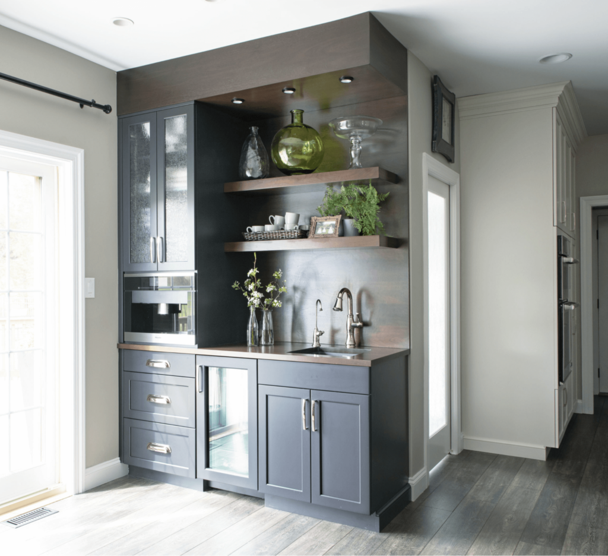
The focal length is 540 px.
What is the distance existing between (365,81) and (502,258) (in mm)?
1779

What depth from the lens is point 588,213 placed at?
511 centimetres

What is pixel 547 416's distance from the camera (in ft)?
12.3

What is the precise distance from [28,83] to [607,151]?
4887mm

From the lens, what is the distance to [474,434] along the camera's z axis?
3988 millimetres

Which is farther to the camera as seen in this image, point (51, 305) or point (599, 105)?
point (599, 105)

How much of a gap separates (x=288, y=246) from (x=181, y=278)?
0.69 m

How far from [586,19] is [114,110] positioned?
2801 mm

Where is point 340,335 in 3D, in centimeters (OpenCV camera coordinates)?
(23, 36, 335)

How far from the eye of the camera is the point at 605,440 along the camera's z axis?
420 cm

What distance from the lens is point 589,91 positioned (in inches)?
155

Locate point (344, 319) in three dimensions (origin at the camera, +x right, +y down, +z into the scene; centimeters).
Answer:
(25, 26, 335)

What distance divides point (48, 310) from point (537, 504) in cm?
302

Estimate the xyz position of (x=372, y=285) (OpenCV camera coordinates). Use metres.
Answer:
(0.41, 0.04, 3.23)

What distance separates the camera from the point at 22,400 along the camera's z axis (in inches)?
121

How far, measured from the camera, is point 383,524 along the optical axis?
2.72 meters

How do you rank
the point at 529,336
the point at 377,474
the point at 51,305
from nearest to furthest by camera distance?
the point at 377,474 → the point at 51,305 → the point at 529,336

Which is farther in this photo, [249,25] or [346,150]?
[346,150]

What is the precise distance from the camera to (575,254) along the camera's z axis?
4.93 meters

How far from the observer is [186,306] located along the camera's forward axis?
324 centimetres

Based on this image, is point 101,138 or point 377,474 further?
point 101,138

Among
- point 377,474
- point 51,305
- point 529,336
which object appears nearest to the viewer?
point 377,474

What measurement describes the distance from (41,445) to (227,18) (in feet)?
8.59
